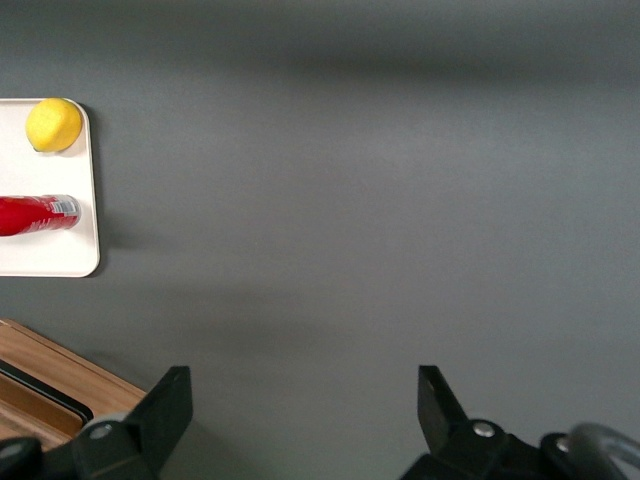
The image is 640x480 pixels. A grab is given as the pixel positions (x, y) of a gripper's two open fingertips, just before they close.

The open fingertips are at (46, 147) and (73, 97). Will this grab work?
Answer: No

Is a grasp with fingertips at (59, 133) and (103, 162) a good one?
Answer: No

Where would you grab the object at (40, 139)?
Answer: [[54, 157], [62, 96]]

